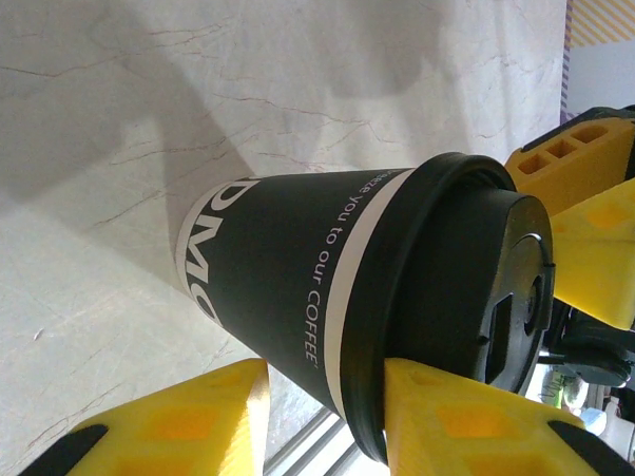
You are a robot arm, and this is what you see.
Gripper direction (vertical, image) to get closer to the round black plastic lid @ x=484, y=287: up.
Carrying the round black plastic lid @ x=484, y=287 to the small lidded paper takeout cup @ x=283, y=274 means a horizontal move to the left in the frame.
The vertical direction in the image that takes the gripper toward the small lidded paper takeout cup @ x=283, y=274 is up.
